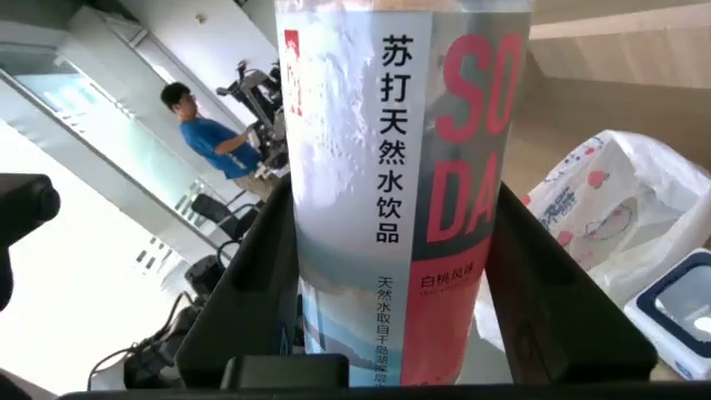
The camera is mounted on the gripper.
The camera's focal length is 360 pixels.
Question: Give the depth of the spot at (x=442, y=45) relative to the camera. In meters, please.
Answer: 0.063 m.

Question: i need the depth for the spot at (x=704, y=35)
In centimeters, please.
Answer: 54.8 cm.

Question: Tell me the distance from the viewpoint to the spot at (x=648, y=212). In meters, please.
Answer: 0.512 m.

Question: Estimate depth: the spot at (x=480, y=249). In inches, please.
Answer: 3.6 in.

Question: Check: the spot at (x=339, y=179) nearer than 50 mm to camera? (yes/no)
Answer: No.

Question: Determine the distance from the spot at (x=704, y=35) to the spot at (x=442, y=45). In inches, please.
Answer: 29.3 in.

